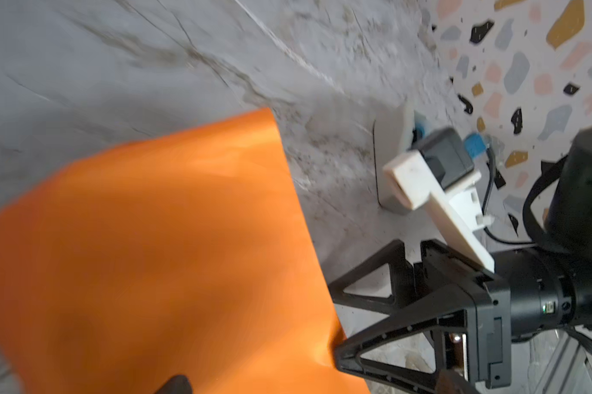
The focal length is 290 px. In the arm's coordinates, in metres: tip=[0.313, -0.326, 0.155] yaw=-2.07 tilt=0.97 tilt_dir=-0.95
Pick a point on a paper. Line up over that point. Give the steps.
Paper: pixel (154, 268)
Spot straight below the gripper: (249, 372)
Gap right in the image ≈ -0.049 m
Gap up in the image ≈ 0.044 m
Image right, in the arm's axes = (cos(yaw), sin(yaw)) = (cos(-2.07), sin(-2.07)) = (-0.479, -0.878)
Image up, in the arm's axes = (-sin(yaw), cos(yaw)) = (0.878, -0.479)
Move = gap right × image right + gap up × image up = -0.049 × (-0.479, -0.878) + 0.044 × (0.878, -0.479) = (0.062, 0.022) m
Goal = tip + move = (0.313, -0.326) + (0.062, 0.022) = (0.375, -0.304) m
Length of the move = √(0.062² + 0.022²) = 0.066 m
Lined up to begin with (within 0.02 m)? 0.066 ≥ 0.02, so no
